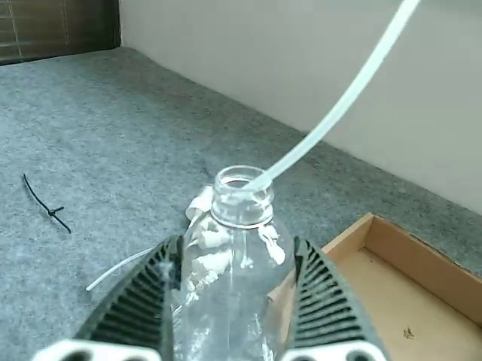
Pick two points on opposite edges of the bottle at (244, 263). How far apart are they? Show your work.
Actual size ≈ 3.7 cm
Endpoints: (182, 263), (294, 263)
Size in pixels = 294 − 182 = 112 px
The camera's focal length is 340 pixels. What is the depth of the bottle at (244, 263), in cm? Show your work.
Distance from the camera = focal length × actual size ÷ size in pixels = 340 × 3.7 ÷ 112 = 11.2 cm
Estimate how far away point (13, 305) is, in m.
0.243
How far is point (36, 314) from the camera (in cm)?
24.1
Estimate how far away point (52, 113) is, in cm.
46.2
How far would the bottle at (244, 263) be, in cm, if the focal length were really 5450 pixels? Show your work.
Distance from the camera = focal length × actual size ÷ size in pixels = 5450 × 3.7 ÷ 112 = 180.0 cm
